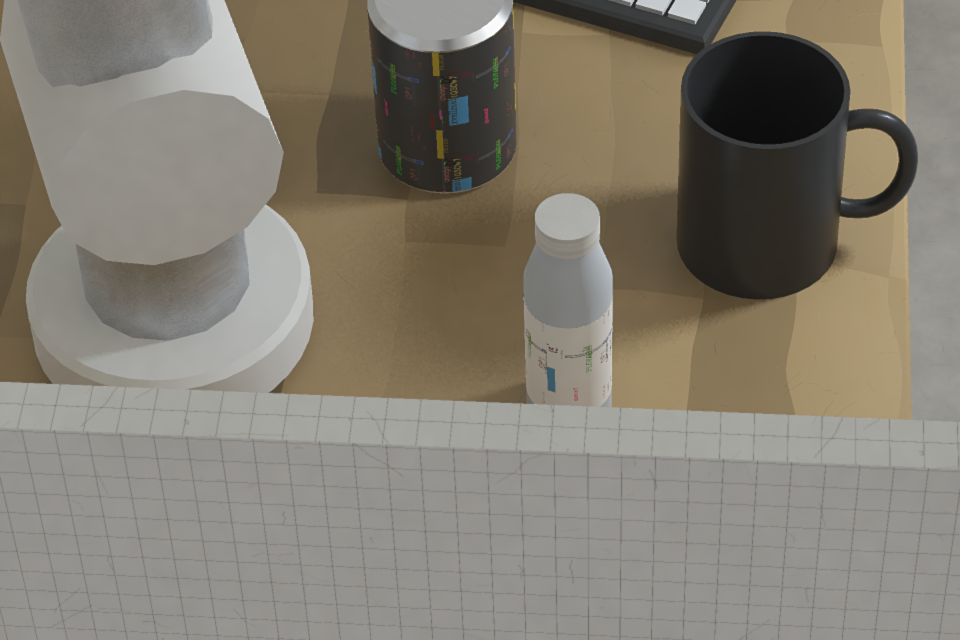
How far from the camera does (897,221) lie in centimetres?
159.4

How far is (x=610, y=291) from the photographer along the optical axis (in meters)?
1.45

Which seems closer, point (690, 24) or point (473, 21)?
point (473, 21)

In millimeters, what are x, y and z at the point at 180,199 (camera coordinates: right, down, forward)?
(-138, -55, 1413)

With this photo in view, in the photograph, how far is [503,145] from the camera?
5.271 feet

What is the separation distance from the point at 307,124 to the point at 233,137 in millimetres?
261

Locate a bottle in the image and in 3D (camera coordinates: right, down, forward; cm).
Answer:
(568, 307), at (4.1, -0.6, 143.4)

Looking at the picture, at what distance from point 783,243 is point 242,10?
365 millimetres

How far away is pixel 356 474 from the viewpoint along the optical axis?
40.31 inches

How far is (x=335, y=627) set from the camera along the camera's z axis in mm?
1090

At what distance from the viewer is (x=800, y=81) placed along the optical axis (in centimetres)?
154.8

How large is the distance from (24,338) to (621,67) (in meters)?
0.36

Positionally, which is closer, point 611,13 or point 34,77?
point 34,77

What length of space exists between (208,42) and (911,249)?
4.826 feet

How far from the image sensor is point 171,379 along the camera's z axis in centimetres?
148.9

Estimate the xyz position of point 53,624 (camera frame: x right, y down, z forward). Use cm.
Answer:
(-15.3, 10.9, 110.2)

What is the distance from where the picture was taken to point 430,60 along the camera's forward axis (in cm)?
154.0

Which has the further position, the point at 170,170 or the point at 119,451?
the point at 170,170
